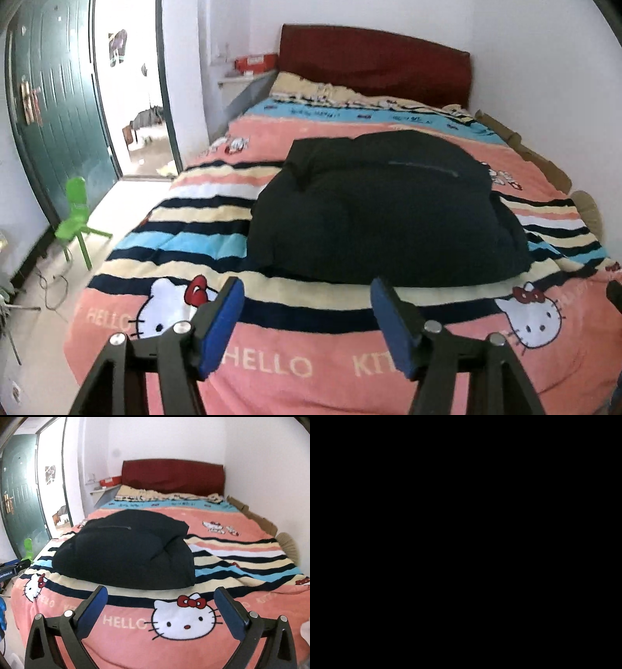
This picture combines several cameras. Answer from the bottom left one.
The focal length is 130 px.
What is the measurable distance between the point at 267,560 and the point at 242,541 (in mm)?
206

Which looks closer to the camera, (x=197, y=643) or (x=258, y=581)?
(x=197, y=643)

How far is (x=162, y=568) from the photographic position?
31.8 centimetres

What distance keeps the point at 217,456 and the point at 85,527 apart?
6.365 ft

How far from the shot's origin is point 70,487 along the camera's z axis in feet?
3.855

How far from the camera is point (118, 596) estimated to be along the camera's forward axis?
0.314 m

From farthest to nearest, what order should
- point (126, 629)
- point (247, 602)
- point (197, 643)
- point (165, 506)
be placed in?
point (165, 506), point (247, 602), point (126, 629), point (197, 643)

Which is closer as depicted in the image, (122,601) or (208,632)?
(208,632)

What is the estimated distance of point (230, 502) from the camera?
132.1 cm

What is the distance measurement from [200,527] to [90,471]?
1.475m

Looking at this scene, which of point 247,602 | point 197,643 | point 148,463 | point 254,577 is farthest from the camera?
point 148,463

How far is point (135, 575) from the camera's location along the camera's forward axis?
317mm

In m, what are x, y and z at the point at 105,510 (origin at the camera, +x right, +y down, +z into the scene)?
(-0.477, -0.319, 1.132)

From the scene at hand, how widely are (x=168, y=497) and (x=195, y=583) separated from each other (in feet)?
4.235

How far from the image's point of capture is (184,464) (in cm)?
145.0

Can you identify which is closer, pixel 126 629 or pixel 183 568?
pixel 126 629

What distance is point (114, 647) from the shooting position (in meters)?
0.186

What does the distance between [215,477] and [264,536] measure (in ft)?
4.086

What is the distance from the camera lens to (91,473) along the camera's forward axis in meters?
1.303

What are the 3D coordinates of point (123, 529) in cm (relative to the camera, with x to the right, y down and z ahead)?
(-9.5, -4.1, 37.0)

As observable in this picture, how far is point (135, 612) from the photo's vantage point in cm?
26.7

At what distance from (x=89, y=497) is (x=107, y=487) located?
26.7cm

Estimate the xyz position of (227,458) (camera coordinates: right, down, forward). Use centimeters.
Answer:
(98.8, -121.9, 126.4)
